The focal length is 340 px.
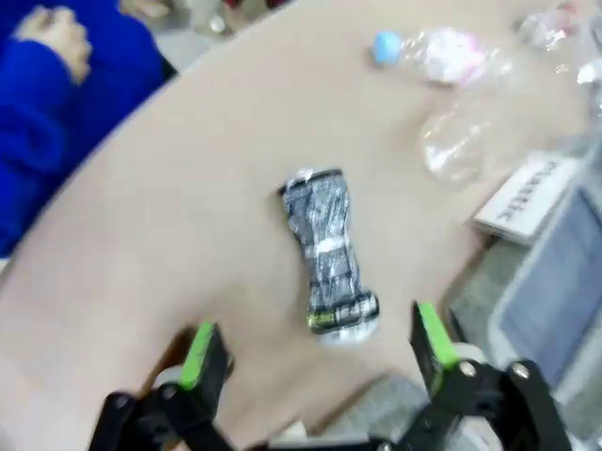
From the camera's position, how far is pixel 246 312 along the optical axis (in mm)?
285

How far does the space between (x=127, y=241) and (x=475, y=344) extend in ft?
1.021

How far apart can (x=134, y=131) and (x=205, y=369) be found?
10.20 inches

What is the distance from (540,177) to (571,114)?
174 mm

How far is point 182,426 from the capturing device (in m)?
0.084

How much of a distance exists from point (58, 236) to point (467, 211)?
0.402 meters

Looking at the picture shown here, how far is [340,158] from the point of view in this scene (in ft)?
1.001

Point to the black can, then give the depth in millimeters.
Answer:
[330, 267], 251 millimeters

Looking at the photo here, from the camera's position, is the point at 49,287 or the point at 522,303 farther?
the point at 522,303

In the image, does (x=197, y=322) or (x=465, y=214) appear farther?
(x=465, y=214)

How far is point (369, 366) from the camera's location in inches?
11.51

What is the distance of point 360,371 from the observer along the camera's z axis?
11.47 inches

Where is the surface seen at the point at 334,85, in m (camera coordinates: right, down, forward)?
(0.032, -0.141, 0.311)

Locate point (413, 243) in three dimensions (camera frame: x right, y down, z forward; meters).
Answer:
(0.104, 0.012, 0.305)

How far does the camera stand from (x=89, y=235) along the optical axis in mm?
276

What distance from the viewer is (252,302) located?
0.287 meters

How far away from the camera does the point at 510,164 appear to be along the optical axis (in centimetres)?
32.2

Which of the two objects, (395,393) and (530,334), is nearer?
(395,393)
